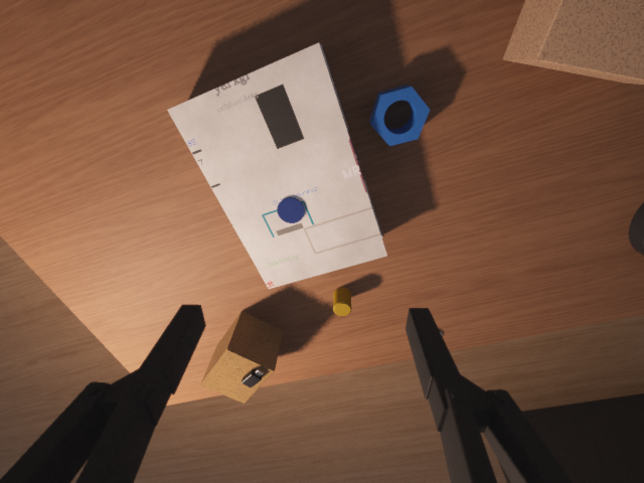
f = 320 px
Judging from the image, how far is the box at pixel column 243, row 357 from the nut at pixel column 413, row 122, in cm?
around 27.4 cm
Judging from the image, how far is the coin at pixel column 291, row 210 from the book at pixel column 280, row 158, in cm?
around 4.4 cm
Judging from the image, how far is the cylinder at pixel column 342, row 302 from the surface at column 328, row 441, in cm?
around 156.5 cm
